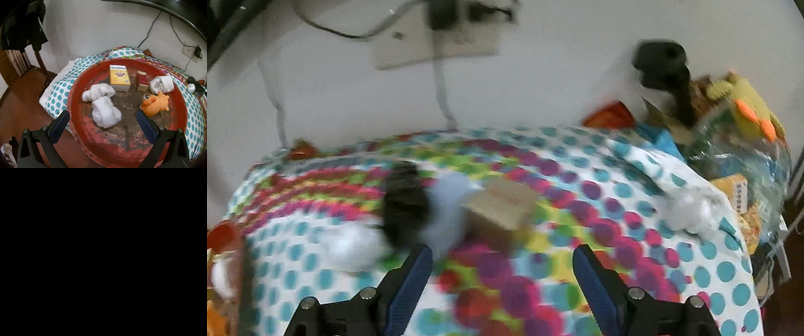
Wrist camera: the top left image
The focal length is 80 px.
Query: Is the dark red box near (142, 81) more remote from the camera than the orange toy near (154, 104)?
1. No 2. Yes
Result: 2
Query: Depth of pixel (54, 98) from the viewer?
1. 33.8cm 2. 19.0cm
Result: 1
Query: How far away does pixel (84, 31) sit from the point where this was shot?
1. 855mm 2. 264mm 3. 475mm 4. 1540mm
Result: 3
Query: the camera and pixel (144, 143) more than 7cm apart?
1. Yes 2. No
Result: 1
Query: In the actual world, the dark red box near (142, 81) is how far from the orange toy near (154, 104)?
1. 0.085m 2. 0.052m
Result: 1
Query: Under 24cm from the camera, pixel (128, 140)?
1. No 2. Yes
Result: 2
